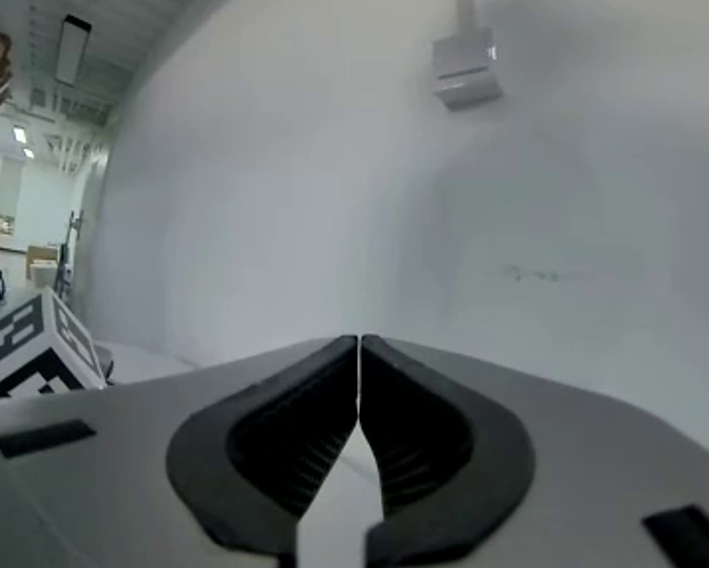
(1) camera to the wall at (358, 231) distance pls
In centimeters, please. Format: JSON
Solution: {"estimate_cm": 46.1}
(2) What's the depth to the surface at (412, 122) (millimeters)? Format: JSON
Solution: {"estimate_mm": 393}
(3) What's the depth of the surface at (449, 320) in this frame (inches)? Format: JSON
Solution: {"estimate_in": 15.0}
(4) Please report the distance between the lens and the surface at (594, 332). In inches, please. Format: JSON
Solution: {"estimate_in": 11.1}
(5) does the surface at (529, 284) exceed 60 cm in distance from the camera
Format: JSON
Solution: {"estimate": false}
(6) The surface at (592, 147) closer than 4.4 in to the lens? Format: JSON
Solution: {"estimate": false}
